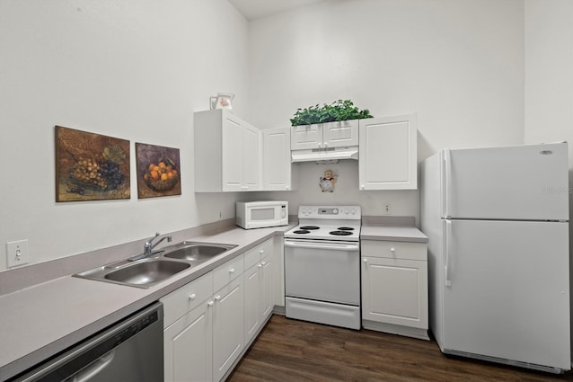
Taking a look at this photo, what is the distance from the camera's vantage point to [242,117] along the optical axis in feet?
11.0

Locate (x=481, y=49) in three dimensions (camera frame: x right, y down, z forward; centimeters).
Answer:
(208, -150, 265)

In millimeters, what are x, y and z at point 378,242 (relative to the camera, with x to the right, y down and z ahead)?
(868, 483, 2348)

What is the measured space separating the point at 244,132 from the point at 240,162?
0.35 m

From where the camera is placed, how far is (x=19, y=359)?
71 cm

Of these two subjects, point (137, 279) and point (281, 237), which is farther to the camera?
point (281, 237)

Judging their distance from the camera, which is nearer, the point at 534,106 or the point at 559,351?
the point at 559,351

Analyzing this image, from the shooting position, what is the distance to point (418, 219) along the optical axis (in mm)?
2823

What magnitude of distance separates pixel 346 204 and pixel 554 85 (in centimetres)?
209

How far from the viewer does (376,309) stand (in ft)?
7.72

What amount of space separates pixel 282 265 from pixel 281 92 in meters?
2.27

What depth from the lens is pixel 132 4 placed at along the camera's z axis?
176 centimetres

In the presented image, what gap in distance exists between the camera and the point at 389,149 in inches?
102

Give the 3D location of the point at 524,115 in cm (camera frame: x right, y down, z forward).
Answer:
(242, -77, 253)

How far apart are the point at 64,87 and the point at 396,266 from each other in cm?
272

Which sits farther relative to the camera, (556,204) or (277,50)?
(277,50)

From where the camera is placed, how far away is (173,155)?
211 cm

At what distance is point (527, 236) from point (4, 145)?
313 centimetres

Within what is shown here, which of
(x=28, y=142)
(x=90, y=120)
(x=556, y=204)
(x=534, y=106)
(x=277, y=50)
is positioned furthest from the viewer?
(x=277, y=50)

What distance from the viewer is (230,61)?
304cm

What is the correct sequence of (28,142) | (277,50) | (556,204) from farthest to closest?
1. (277,50)
2. (556,204)
3. (28,142)

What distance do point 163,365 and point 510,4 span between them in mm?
4210

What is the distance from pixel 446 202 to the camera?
6.47ft
